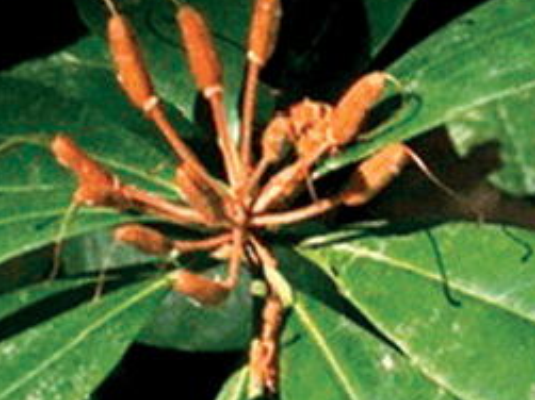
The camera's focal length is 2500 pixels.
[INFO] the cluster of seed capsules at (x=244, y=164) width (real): 70 millimeters
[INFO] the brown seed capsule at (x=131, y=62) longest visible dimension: 18 millimeters
